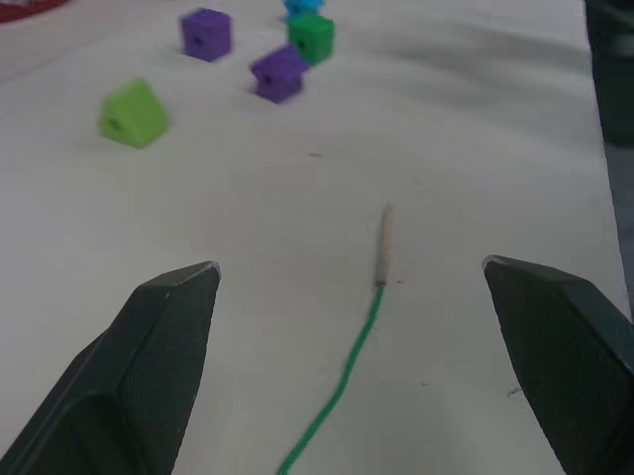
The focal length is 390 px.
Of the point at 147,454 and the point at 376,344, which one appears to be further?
the point at 376,344

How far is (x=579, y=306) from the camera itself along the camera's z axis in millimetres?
67

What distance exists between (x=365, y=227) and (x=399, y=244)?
1.9 centimetres

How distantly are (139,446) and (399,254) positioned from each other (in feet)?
0.471

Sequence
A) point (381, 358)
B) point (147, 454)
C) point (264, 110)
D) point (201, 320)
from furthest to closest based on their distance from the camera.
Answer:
1. point (264, 110)
2. point (381, 358)
3. point (201, 320)
4. point (147, 454)

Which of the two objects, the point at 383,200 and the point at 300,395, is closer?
the point at 300,395

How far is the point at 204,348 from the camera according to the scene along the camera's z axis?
0.294 feet

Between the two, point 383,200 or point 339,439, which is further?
point 383,200

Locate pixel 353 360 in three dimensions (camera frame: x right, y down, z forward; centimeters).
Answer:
(1.4, 4.6, 14.5)

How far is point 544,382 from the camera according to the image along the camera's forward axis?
0.075 meters

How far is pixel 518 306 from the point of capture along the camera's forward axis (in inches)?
3.32

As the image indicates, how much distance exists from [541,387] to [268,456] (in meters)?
0.082

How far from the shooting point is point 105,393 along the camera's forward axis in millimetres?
55

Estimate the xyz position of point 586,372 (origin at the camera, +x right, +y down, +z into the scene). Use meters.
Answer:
(0.045, 0.023, 0.064)

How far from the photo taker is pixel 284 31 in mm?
381

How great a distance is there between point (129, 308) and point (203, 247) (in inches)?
4.40

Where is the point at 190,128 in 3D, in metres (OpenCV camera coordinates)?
(-0.081, -0.069, 0.250)

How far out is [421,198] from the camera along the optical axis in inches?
8.48

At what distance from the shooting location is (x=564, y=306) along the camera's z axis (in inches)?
2.72

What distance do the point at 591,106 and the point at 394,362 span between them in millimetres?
298

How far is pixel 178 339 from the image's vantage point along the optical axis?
7.4 cm

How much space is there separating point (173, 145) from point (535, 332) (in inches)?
8.54

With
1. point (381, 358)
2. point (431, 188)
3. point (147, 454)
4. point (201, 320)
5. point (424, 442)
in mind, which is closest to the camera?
point (147, 454)
